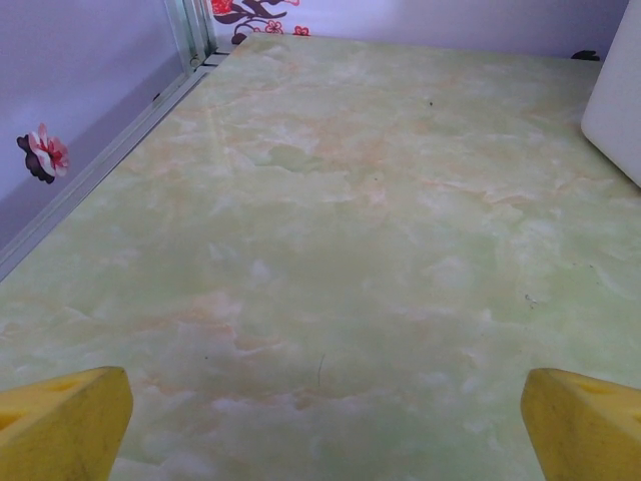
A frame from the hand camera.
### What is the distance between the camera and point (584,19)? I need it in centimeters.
About 35.7 centimeters.

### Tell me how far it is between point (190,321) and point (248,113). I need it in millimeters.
About 191 millimeters.

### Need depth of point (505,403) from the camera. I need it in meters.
About 0.160 meters.

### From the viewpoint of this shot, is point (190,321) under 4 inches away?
No.

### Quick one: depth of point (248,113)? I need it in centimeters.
About 31.9 centimeters.

